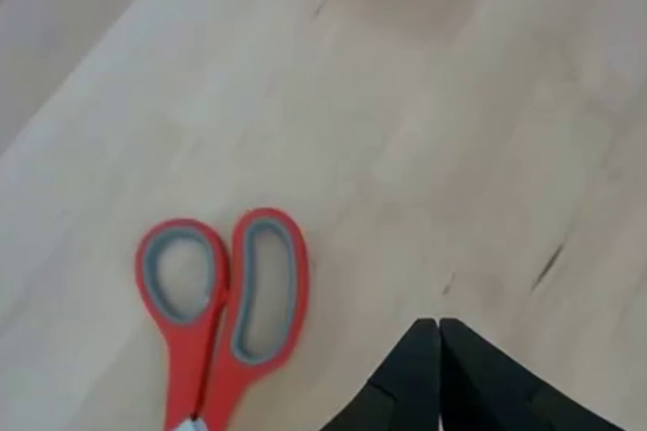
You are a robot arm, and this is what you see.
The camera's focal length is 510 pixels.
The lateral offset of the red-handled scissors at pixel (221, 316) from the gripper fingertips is 8 centimetres left.
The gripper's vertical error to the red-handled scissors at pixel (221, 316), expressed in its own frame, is 5 centimetres down.
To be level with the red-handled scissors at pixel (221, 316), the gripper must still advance 11 centimetres.
